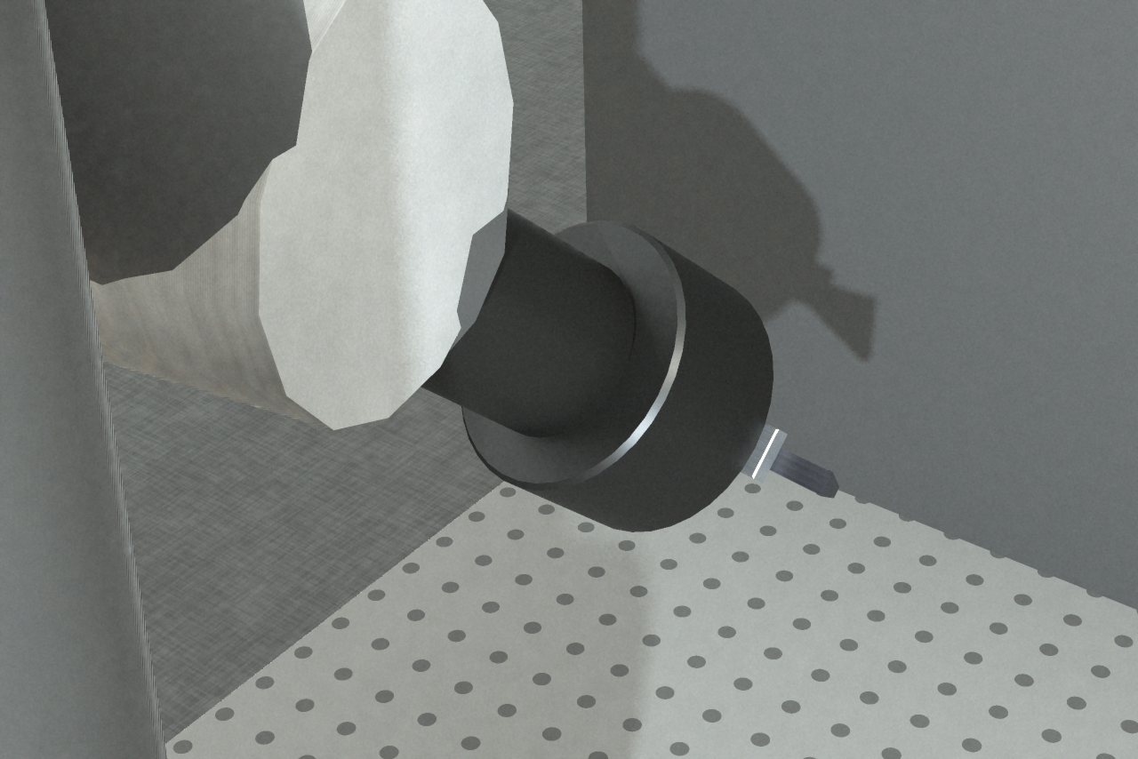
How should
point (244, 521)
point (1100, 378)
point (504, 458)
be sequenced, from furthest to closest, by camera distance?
point (244, 521) → point (1100, 378) → point (504, 458)

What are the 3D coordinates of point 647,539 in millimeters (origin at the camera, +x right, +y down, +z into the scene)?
(33, 68, 806)

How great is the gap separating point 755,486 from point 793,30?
0.208 meters

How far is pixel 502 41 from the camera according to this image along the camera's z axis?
9.890 ft

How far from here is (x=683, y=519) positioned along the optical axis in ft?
1.882

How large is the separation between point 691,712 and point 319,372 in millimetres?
338

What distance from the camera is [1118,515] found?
2.443 ft

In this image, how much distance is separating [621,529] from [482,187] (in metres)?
0.153

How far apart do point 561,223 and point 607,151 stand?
5.555 feet

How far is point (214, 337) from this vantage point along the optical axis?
408mm

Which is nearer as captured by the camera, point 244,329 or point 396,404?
point 244,329

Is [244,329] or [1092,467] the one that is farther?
[1092,467]

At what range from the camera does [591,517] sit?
57.9 centimetres

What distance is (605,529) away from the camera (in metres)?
0.812

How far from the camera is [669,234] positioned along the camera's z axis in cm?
82.3

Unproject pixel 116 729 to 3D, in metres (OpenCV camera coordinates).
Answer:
(-0.064, 0.049, 0.267)

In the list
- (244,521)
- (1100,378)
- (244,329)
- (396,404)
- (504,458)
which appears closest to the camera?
(244,329)

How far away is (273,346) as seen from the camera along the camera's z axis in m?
0.402

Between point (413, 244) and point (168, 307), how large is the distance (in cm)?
6.4

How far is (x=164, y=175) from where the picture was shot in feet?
1.148

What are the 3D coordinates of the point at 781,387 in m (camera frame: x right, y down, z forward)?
(0.092, 0.004, 0.824)

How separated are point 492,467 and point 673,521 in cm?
5.8
